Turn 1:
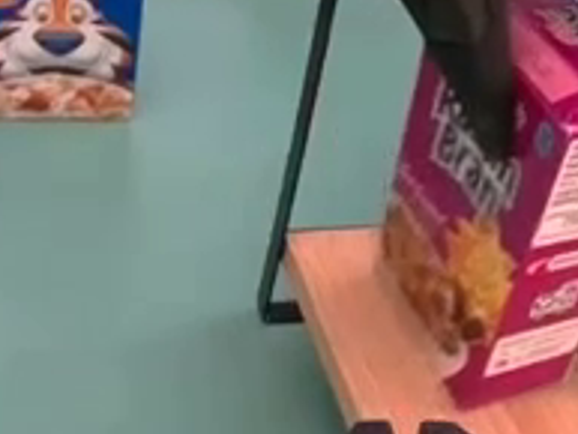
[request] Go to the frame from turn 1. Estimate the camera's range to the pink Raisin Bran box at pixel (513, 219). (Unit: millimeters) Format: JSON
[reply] {"result_mm": 273}
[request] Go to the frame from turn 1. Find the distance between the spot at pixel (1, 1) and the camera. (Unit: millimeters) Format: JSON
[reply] {"result_mm": 430}
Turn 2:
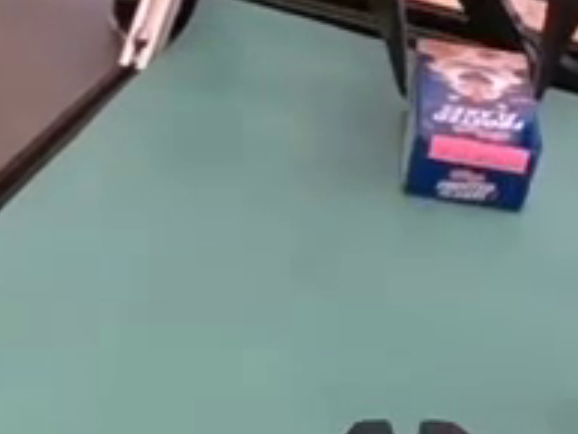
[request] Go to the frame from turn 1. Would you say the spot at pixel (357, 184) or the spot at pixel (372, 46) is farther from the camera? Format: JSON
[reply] {"result": "spot at pixel (372, 46)"}
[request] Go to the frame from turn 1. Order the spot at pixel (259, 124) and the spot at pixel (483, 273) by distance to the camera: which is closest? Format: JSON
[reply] {"result": "spot at pixel (483, 273)"}
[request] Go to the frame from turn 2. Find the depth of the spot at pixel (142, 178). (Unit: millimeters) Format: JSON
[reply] {"result_mm": 544}
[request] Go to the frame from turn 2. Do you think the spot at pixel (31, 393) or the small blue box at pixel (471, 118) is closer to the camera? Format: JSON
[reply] {"result": "spot at pixel (31, 393)"}
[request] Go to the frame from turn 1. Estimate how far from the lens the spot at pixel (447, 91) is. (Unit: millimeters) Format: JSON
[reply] {"result_mm": 293}
